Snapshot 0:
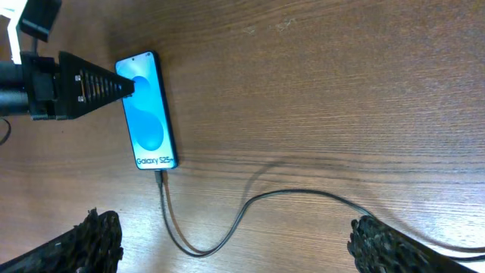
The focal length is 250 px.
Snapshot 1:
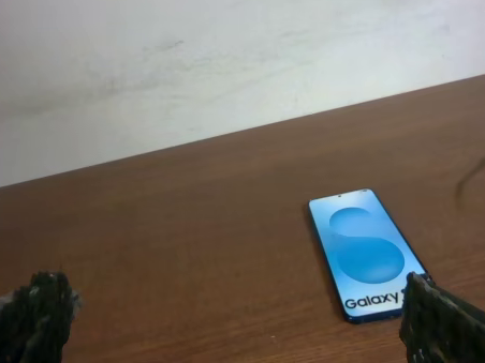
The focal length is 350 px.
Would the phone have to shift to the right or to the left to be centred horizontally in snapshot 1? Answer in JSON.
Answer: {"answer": "left"}
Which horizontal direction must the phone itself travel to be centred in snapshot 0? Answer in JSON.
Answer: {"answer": "right"}
